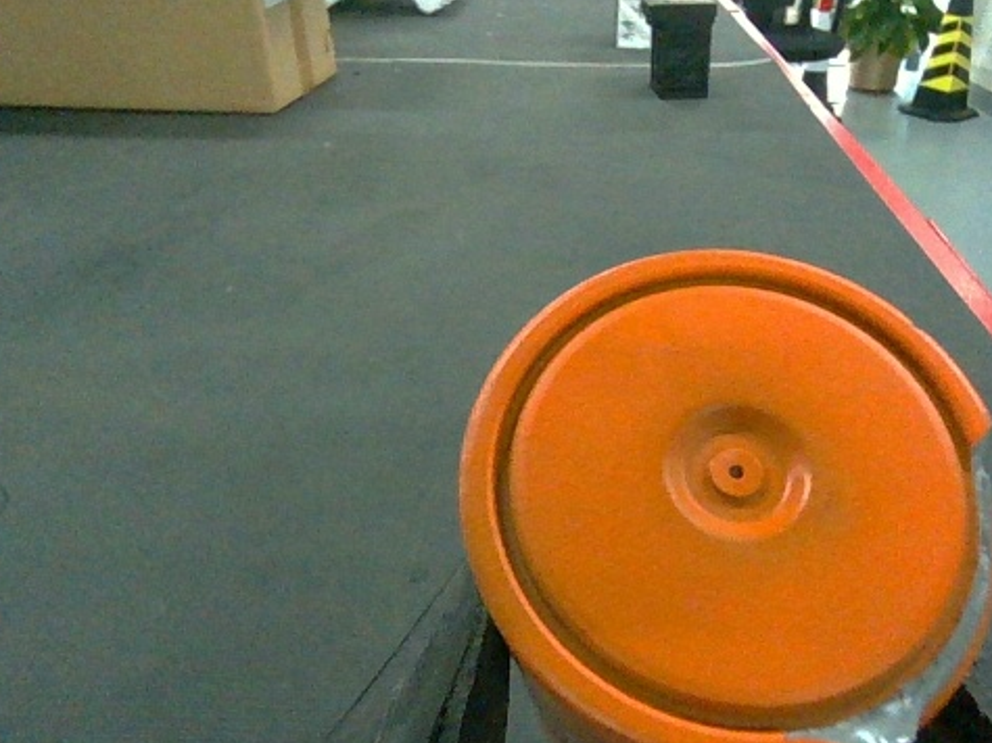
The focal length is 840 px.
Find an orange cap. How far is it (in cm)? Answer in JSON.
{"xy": [717, 481], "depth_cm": 6.8}
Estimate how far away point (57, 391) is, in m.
0.574
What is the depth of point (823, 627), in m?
0.066
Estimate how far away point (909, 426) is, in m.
0.068
